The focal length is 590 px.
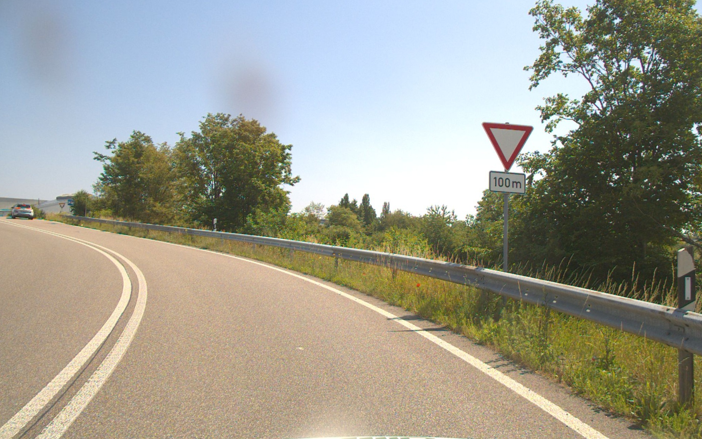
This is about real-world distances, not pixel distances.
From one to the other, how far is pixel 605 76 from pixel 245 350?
9292 mm

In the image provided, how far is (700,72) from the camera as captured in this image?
9.71 meters

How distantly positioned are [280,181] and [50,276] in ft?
75.9

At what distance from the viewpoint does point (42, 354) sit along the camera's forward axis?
22.0 ft

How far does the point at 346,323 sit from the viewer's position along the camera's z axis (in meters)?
8.67

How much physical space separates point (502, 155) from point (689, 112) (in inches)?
157

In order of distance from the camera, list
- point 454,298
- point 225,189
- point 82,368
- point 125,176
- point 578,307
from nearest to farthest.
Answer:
1. point 82,368
2. point 578,307
3. point 454,298
4. point 225,189
5. point 125,176

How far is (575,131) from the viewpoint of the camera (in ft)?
36.4

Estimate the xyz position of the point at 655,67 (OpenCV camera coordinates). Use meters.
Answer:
(5.48, -2.61, 10.64)

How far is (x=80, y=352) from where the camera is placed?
686 centimetres

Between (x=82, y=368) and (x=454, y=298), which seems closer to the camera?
(x=82, y=368)

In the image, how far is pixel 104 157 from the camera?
54489mm

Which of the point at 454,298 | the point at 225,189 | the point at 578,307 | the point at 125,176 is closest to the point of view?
the point at 578,307

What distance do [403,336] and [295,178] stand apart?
107 ft

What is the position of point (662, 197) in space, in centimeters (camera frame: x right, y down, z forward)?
(539, -36, 1024)

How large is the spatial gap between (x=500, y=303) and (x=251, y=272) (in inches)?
355

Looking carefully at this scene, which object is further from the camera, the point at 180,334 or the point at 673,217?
the point at 673,217

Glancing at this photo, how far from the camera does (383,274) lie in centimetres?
1202

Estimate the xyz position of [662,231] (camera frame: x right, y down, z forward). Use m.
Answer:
(5.78, 0.21, 10.95)

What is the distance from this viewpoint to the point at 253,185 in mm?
34862

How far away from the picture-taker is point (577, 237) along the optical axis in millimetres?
11576

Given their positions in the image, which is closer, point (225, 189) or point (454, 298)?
point (454, 298)

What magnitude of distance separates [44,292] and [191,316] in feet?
14.3
